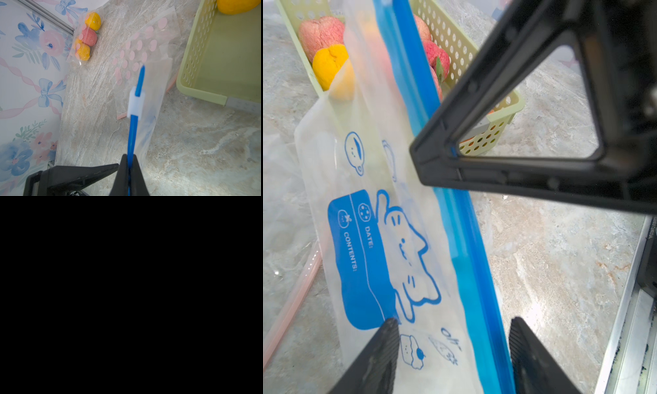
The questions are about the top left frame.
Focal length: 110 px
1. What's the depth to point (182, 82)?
Its depth is about 181 mm.
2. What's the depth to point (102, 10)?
Its depth is about 508 mm.
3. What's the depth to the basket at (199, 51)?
Its depth is about 208 mm.
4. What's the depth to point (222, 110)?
Its depth is about 203 mm.
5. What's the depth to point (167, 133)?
Its depth is about 252 mm.
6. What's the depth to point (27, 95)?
Its depth is about 531 mm.
